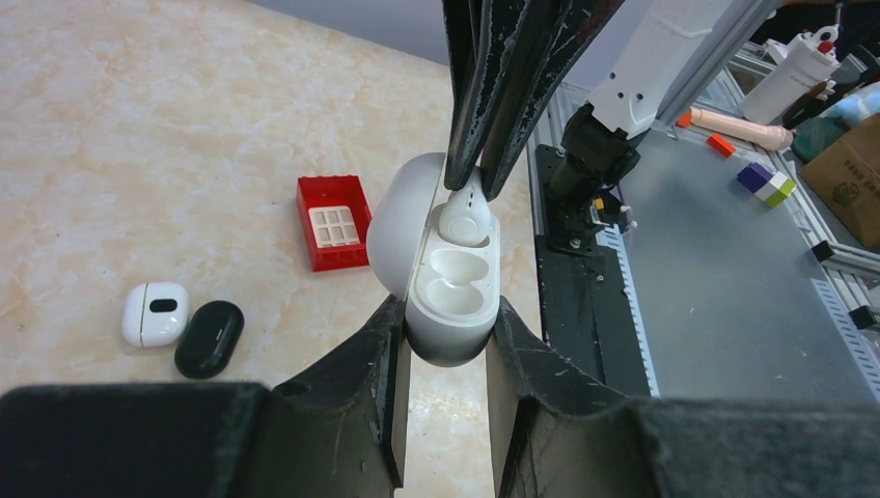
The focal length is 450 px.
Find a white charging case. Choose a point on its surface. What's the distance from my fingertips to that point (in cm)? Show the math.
Where the fingertips would meet: pixel (447, 307), depth ≈ 14.9 cm
White charging case: pixel (441, 275), depth ≈ 12.0 cm
Forward = object depth - fingertip depth = 12.0 - 14.9 = -2.9 cm
Right of the fingertips ≈ -0.2 cm
Down from the fingertips ≈ -1.2 cm
Distance = sqrt(forward^2 + right^2 + down^2) = sqrt((-2.9)^2 + (-0.2)^2 + (-1.2)^2) = 3.1 cm
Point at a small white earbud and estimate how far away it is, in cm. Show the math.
Position in the image: (466, 217)
Edges: (459, 244), (478, 168)
Span in the image = sqrt((478 - 459)^2 + (244 - 168)^2) = 78 px
Real span ≈ 2.4 cm
Distance from the camera = focal length * real span / span in the image = 450 * 2.4 / 78 = 13.8 cm
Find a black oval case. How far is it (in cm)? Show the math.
Position in the image: (209, 339)
Edges: (185, 330), (233, 350)
Span in the image = sqrt((233 - 185)^2 + (350 - 330)^2) = 52 px
Real span ≈ 4.0 cm
Distance from the camera = focal length * real span / span in the image = 450 * 4.0 / 52 = 34.6 cm
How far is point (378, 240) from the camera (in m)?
0.115
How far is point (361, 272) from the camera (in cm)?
45.6
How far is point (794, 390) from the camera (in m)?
0.537
